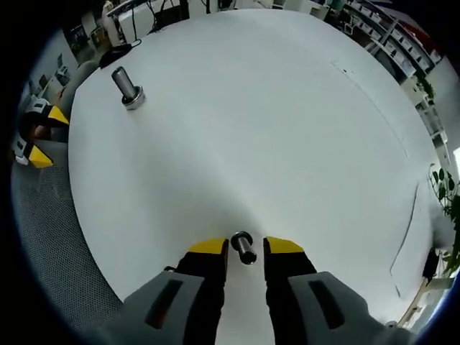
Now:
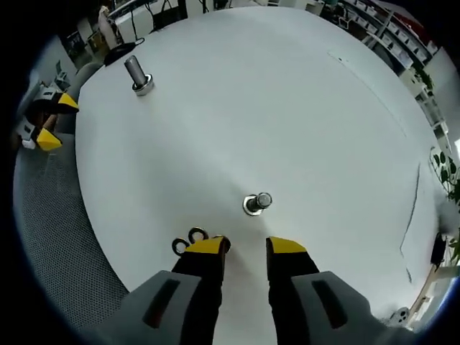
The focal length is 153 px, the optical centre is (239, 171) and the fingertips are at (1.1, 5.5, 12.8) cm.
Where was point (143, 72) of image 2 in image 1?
[133, 85]
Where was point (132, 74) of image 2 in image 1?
[121, 87]
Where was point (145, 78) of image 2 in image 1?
[135, 91]
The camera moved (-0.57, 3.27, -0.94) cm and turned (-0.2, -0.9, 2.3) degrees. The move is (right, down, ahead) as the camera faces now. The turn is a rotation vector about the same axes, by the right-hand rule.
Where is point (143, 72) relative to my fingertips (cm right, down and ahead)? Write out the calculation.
In image 1: (133, 85)
Lens distortion: too large to triangulate
Estimated depth ≈ 15.3 cm
Right of the camera ≈ -13.9 cm
Down from the camera ≈ -14.4 cm
Offset = (right, down, depth) - fingertips = (-13.9, -14.4, 15.3) - (1.1, 5.5, 12.8) = (-15.0, -19.9, 2.5) cm
Between the fingers? no
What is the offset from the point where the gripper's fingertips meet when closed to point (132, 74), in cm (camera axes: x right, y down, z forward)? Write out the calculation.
In image 1: (121, 87)
Lens distortion: too large to triangulate
Estimated depth ≈ 14.0 cm
Right of the camera ≈ -14.9 cm
Down from the camera ≈ -13.7 cm
Offset = (right, down, depth) - fingertips = (-14.9, -13.7, 14.0) - (1.1, 5.5, 12.8) = (-16.0, -19.2, 1.2) cm
Between the fingers? no
